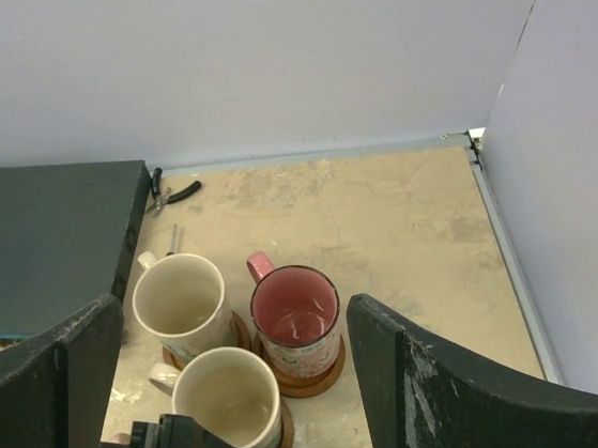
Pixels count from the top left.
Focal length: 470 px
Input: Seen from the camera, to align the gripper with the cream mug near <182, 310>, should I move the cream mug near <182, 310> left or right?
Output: right
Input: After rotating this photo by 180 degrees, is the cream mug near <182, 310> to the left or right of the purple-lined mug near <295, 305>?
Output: right
